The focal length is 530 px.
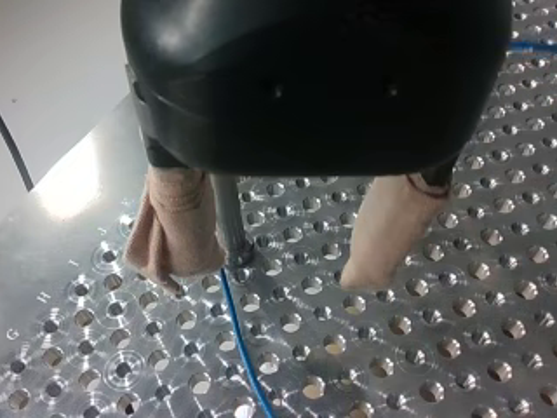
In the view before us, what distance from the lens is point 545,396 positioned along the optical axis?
20.2 cm

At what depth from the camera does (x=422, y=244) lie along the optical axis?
243mm

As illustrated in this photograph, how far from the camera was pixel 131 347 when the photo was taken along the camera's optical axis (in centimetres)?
21.7

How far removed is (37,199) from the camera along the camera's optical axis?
0.266m

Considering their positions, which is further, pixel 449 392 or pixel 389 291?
pixel 389 291

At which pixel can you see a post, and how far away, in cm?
(228, 216), 21.6 cm

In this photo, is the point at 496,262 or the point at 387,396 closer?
the point at 387,396

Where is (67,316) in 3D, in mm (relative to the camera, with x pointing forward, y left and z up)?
(227, 92, -47)

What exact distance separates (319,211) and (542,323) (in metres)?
0.105

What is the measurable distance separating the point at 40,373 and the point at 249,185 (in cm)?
12.7

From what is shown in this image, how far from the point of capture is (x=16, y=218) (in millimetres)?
259

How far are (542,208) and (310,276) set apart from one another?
0.114 metres

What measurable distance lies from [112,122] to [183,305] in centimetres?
12.6

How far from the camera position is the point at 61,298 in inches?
9.13

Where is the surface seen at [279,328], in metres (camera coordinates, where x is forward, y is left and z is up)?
(0.220, 0.000, -0.050)

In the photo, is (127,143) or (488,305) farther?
(127,143)

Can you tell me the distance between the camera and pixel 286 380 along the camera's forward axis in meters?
0.207

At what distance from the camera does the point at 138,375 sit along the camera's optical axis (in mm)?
210
